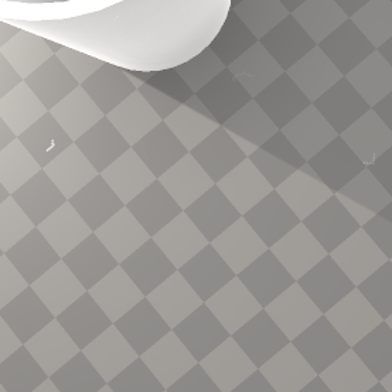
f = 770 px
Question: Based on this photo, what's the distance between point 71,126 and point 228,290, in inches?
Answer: 2.6 in.

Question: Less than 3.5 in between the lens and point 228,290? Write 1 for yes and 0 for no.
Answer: 0

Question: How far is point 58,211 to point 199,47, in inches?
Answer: 2.4 in.

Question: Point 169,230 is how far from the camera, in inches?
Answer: 8.7 in.

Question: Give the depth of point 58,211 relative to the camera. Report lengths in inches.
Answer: 8.9 in.

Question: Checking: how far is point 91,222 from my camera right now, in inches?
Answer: 8.8 in.

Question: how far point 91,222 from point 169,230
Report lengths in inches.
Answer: 0.9 in.

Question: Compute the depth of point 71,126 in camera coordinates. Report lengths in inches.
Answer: 8.9 in.

